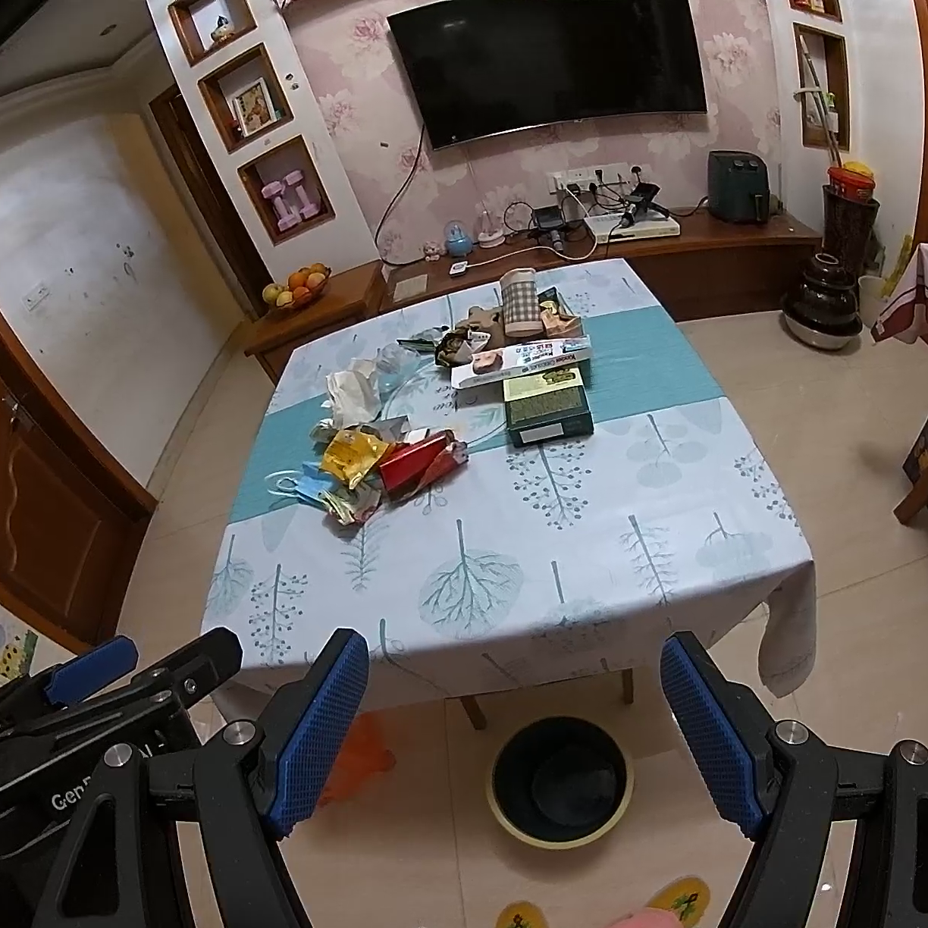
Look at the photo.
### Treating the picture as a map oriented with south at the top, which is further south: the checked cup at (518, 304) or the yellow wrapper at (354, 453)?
the checked cup

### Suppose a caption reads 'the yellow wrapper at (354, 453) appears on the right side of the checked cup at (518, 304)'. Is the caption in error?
yes

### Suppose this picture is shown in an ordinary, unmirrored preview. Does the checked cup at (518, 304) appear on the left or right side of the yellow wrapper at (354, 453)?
right

